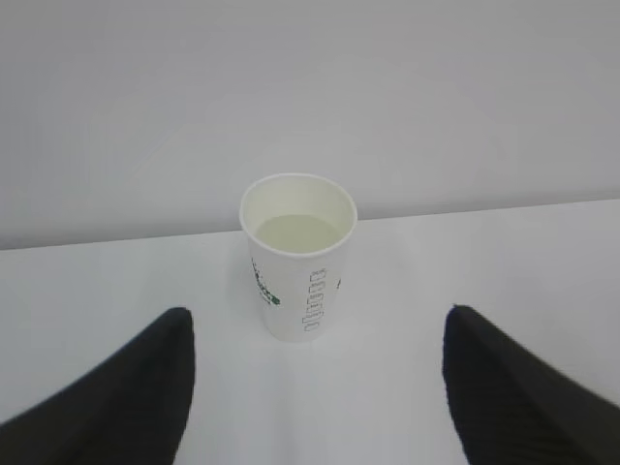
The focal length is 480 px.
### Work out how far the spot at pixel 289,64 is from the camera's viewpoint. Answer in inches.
15.6

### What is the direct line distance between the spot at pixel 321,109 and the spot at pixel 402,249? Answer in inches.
6.3

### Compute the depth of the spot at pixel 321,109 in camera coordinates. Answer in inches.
17.0

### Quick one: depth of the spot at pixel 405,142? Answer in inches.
18.7

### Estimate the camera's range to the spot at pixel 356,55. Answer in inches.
15.7

